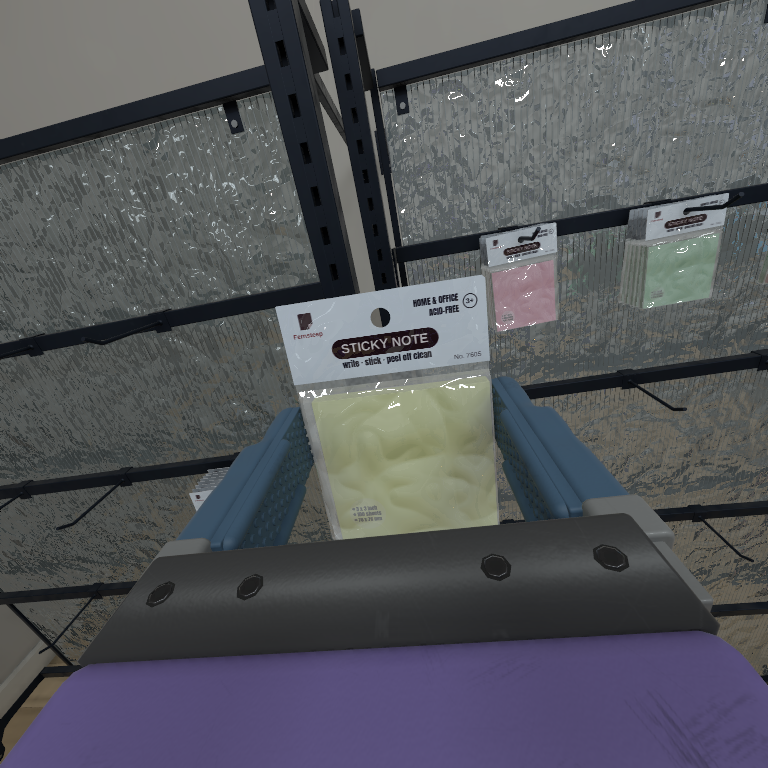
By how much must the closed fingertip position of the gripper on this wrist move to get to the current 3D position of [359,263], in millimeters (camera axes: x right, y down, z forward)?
(-73, -344, 746)

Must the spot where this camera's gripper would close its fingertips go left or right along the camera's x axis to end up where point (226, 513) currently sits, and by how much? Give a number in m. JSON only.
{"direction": "left", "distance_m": 0.051}

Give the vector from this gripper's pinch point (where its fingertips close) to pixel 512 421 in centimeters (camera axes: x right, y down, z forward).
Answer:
(3.7, -0.4, -4.3)

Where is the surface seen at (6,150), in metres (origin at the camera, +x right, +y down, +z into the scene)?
(-0.451, -0.279, 0.394)

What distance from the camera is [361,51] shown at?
13.26 inches

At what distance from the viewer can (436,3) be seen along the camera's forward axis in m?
0.682

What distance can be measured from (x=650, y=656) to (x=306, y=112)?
0.913ft

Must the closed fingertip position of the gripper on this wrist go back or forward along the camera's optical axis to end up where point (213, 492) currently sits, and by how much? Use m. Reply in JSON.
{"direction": "back", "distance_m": 0.049}

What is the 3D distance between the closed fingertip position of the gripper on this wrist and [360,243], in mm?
826

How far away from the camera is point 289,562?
0.063 meters

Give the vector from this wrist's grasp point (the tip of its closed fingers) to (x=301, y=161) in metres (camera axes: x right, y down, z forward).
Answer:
(-0.061, -0.165, 0.068)

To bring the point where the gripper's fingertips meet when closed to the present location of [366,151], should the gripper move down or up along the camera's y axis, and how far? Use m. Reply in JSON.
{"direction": "up", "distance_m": 0.247}

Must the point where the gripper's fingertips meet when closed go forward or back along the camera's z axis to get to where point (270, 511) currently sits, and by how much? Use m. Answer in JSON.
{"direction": "back", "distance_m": 0.043}

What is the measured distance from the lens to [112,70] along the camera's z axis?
0.753 meters

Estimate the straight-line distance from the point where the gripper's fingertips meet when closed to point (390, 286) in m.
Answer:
0.261

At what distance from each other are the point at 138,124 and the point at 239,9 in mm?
587

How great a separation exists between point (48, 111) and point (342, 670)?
129.3 cm

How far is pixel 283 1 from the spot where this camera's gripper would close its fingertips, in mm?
246

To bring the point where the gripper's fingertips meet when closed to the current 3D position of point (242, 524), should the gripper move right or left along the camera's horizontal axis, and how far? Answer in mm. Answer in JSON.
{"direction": "left", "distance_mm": 45}

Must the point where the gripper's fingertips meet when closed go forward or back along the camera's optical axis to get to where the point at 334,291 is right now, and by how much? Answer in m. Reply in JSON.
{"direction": "forward", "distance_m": 0.102}
